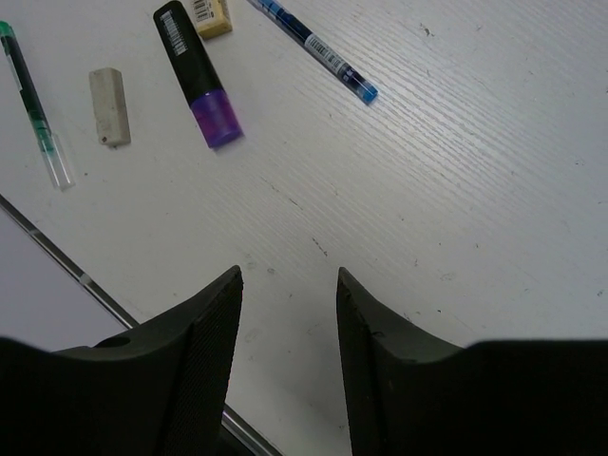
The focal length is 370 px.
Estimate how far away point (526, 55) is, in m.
0.22
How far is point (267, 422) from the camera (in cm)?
28.0
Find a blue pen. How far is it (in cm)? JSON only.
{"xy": [362, 85], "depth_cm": 23.7}
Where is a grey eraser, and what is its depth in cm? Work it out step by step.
Location: (112, 132)
Edge pixels: (104, 69), (115, 144)
Size in pixels = sqrt((115 - 104)**2 + (144 - 69)**2) = 76 px
Physical size ~ 5.6 cm
Distance from the camera = focal length * physical size / size in pixels = 370 * 5.6 / 76 = 27.3 cm
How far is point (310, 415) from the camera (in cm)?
27.1
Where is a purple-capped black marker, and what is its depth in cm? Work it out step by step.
Location: (197, 76)
Edge pixels: (179, 82), (212, 66)
Size in pixels = sqrt((212 - 179)**2 + (82 - 66)**2) = 37 px
Physical size ~ 2.6 cm
Distance from the camera = focal length * physical size / size in pixels = 370 * 2.6 / 37 = 26.0 cm
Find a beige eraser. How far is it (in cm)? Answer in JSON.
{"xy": [212, 18], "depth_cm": 24.9}
